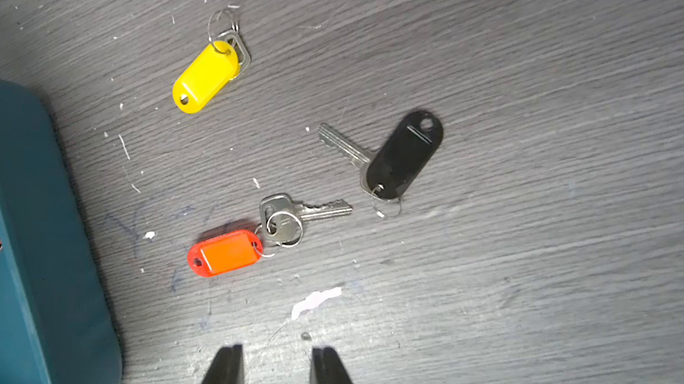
Were this image turned on its side counterclockwise, would the black-fob key at pixel (403, 155) be shown above or below the yellow-tag key at pixel (221, 60)? -> Above
Which would a vertical shutter slit moving right-to-left across the frame expose first, the black-fob key at pixel (403, 155) or the yellow-tag key at pixel (221, 60)? -> The black-fob key
Cropping in from just one edge, from which edge, top or bottom, would the yellow-tag key at pixel (221, 60) survive longer than the black-fob key at pixel (403, 155)? -> Bottom
